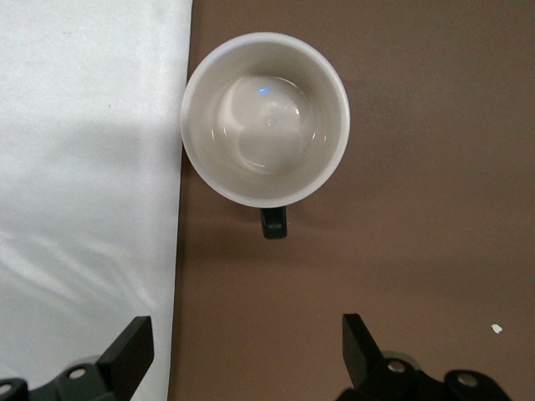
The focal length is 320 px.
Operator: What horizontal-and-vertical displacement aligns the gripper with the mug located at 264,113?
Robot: Move 0.8 cm to the right and 11.9 cm up.
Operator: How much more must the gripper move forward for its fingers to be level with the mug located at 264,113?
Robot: 11.0 cm ahead.
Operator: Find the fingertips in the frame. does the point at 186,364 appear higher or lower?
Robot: In the frame, the point at 186,364 appears lower than the fingertips.
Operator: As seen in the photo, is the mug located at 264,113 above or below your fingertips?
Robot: In the photo, the mug located at 264,113 is above the fingertips.
